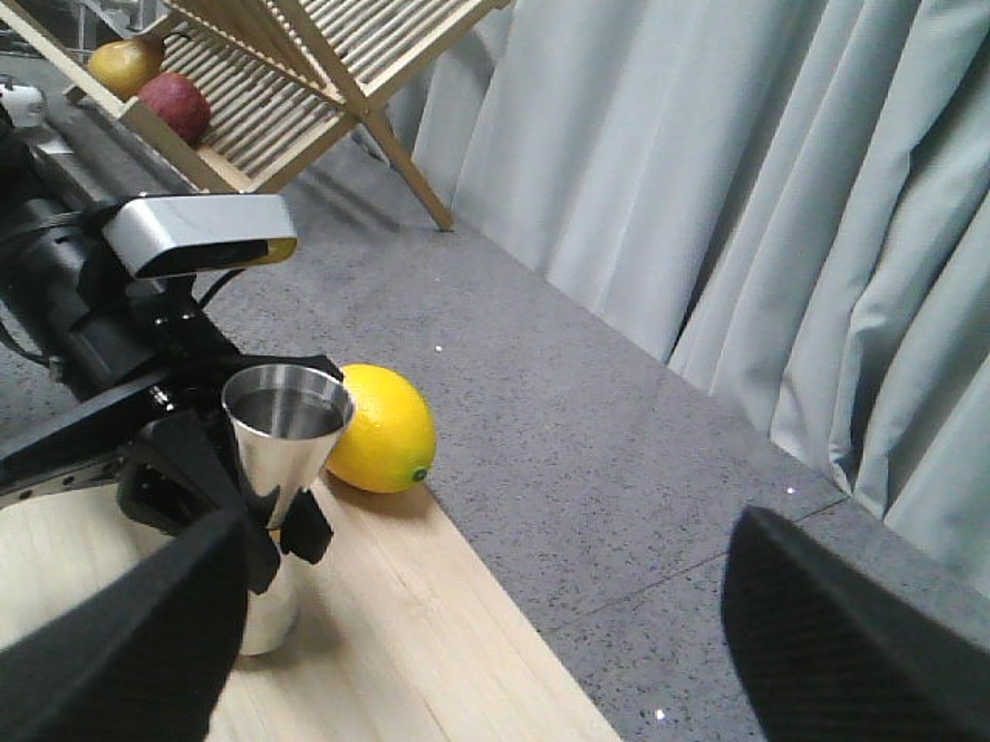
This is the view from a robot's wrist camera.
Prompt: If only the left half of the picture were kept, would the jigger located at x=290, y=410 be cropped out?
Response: No.

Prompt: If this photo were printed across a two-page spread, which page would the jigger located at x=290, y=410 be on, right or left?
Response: Left.

